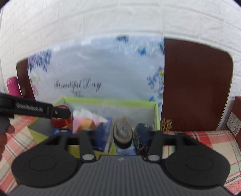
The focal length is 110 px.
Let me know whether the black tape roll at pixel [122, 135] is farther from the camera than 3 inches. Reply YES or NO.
YES
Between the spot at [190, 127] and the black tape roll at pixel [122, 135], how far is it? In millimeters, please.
Best guess: 254 millimeters.
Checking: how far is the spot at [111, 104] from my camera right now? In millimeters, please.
Close to 284 millimeters.
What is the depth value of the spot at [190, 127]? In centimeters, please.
Its depth is about 27 centimeters.
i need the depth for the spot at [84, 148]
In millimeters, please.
Roughly 66 millimeters from the viewpoint.
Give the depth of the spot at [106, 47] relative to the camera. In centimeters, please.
Estimated at 24 centimeters.
